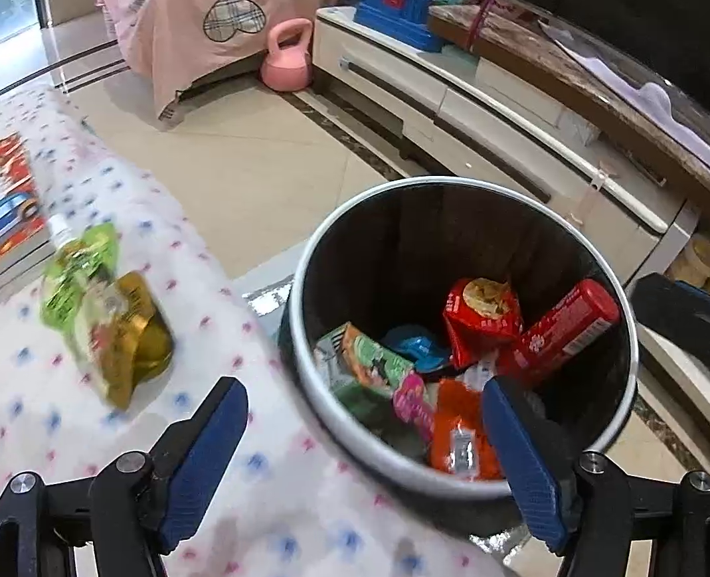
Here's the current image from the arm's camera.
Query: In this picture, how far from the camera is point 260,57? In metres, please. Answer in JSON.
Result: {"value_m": 1.25}
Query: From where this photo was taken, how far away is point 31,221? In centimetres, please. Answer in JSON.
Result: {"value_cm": 22}
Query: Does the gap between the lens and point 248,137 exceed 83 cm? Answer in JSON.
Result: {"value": true}
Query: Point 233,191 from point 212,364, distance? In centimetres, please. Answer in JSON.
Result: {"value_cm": 87}
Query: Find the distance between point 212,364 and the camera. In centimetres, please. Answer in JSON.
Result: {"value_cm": 20}
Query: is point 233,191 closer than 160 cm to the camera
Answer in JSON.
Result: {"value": true}
